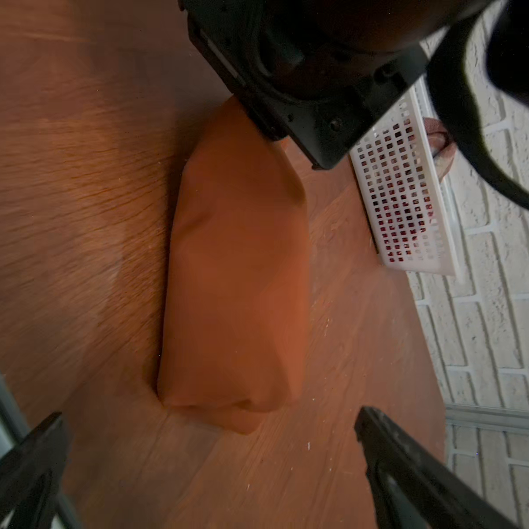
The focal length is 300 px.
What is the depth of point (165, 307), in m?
0.17
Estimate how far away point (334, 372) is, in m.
0.33
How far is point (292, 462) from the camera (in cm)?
24.0
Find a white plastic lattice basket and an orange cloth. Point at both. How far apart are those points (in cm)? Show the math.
White plastic lattice basket: at (391, 155), depth ≈ 43.7 cm
Orange cloth: at (236, 314), depth ≈ 14.8 cm
Difference across the image ≈ 29.8 cm
Depth difference = 43.7 - 14.8 = 28.9 cm
Distance = sqrt(difference across the image^2 + depth difference^2) = sqrt(29.8^2 + 28.9^2) = 41.5 cm
